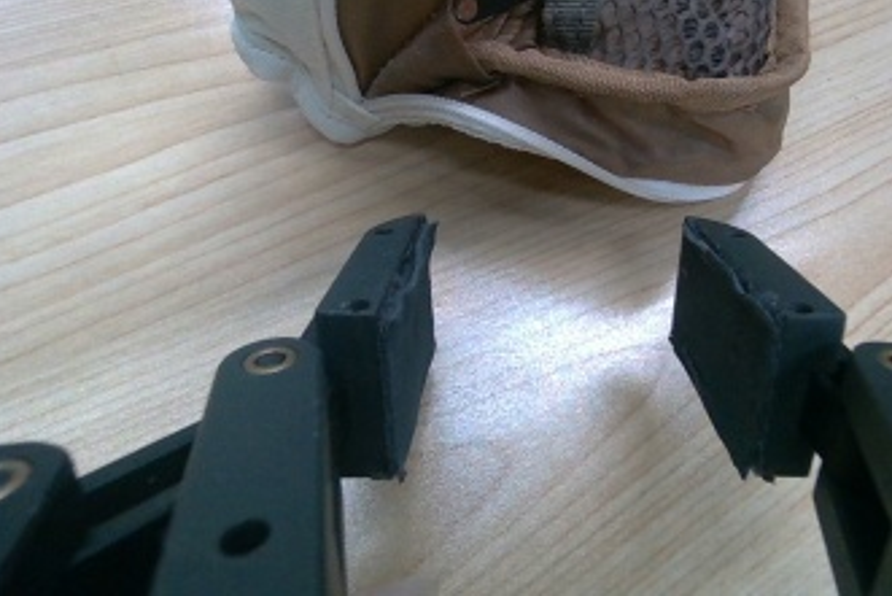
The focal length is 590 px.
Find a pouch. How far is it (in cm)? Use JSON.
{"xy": [615, 60], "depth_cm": 10.9}
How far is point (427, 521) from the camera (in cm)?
10.1
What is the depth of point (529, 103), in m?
0.110
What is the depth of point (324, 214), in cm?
13.2
